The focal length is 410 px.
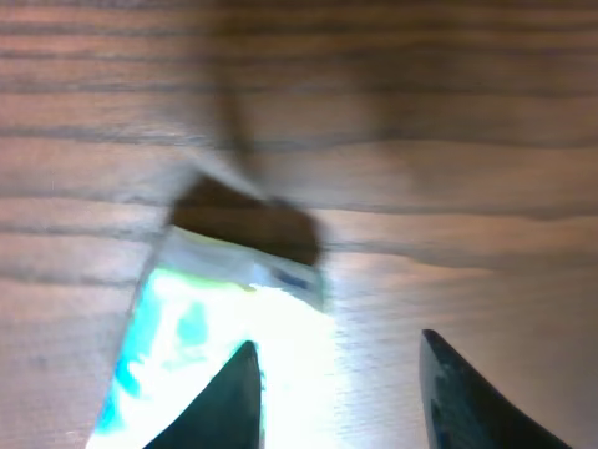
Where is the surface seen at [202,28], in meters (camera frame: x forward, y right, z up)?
(0.110, -0.026, 0.053)

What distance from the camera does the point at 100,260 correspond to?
0.13 m

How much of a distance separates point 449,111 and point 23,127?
0.12 m

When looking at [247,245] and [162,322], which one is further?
[247,245]

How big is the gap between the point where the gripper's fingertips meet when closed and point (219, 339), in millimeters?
36

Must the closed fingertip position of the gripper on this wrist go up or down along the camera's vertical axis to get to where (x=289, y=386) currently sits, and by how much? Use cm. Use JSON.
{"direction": "down", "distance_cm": 2.9}

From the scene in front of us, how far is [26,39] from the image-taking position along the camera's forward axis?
109 mm

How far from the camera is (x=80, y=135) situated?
0.12 metres

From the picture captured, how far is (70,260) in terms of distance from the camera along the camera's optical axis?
0.13 metres

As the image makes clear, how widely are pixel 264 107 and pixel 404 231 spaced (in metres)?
0.06

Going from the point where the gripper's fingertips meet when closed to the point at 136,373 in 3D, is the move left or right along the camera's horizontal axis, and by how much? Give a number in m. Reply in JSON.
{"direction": "left", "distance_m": 0.052}

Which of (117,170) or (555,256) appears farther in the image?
(555,256)

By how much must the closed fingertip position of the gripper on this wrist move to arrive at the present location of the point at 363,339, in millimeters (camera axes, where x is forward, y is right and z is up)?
(58, 17, -9)

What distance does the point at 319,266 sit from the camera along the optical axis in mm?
140

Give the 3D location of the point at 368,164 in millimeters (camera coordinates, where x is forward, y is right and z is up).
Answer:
(127, 22, 19)

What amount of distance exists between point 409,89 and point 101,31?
86 mm

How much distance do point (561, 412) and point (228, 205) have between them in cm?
17.7

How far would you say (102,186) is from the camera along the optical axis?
0.410 ft

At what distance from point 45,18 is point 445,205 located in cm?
12.6

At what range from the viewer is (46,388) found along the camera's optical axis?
152 mm

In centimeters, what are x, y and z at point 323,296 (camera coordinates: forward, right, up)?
(14.4, 0.9, -2.5)

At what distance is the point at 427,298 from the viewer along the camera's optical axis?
0.15 meters

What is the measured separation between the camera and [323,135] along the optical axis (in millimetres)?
123

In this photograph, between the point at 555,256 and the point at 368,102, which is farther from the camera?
the point at 555,256
